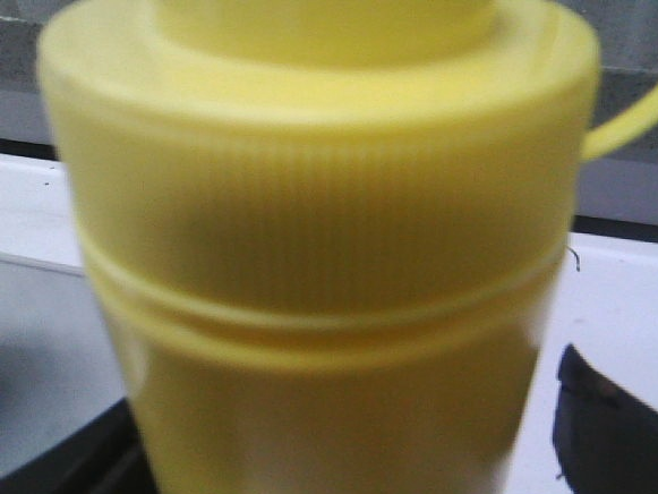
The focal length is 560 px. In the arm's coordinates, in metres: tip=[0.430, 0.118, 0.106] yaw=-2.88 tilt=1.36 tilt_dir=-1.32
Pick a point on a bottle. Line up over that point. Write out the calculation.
Bottle: at (323, 187)
Where the gripper would land: (373, 411)
Offset right in the picture ~ -0.010 m
Offset up in the picture ~ 0.035 m
Picture right, in the arm's axes = (cos(yaw), sin(yaw)) = (cos(-2.88), sin(-2.88)) = (-0.966, -0.259)
Picture up, in the arm's axes = (-sin(yaw), cos(yaw)) = (0.259, -0.966)
Move = offset right * picture right + offset up * picture up = -0.010 * (-0.966, -0.259) + 0.035 * (0.259, -0.966) = (0.019, -0.031) m
Target = tip + move = (0.430, 0.118) + (0.019, -0.031) = (0.449, 0.087) m
Distance to move = sqrt(0.019**2 + (-0.031)**2) = 0.036 m
Lined up already (within 0.02 m)? 0.036 >= 0.02, so no
